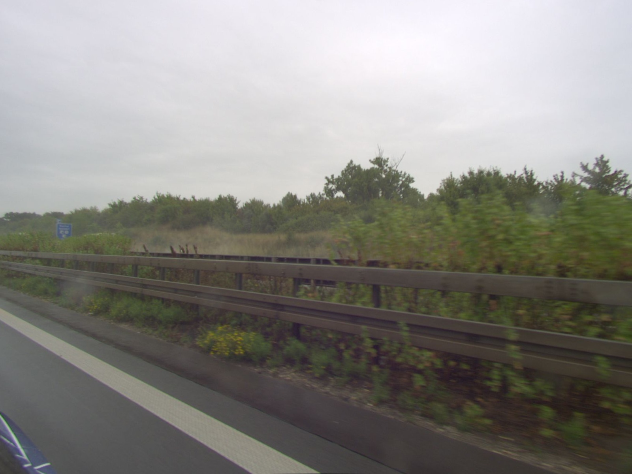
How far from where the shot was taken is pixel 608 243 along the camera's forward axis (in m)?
3.08

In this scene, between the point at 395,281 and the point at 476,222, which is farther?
the point at 476,222

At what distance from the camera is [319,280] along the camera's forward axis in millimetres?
4904

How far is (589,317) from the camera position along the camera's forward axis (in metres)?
3.13

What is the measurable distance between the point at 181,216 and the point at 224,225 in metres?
10.8

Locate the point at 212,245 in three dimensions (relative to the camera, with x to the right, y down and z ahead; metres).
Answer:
(-13.62, 1.15, 52.19)

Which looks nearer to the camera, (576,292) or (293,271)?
(576,292)

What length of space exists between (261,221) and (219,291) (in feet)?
165

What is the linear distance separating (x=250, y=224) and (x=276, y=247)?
80.8 feet

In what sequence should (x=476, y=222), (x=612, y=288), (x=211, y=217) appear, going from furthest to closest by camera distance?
(x=211, y=217) → (x=476, y=222) → (x=612, y=288)

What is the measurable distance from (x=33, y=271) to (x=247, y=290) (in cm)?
858

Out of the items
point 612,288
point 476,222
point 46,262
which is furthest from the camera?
point 476,222

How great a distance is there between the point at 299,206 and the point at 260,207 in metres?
7.01

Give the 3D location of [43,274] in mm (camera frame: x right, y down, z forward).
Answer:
(-7755, 1032, 11349)

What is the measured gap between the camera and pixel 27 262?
13893 millimetres

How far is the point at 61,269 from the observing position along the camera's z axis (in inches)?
494

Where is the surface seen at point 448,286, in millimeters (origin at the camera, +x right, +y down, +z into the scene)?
(1294, 465, 3824)

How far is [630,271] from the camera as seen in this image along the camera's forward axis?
3.06m

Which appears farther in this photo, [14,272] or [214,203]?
[214,203]

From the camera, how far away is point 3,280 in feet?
51.8

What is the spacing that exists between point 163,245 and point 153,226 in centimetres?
2400

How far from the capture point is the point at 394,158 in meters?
4.38

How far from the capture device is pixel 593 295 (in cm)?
307
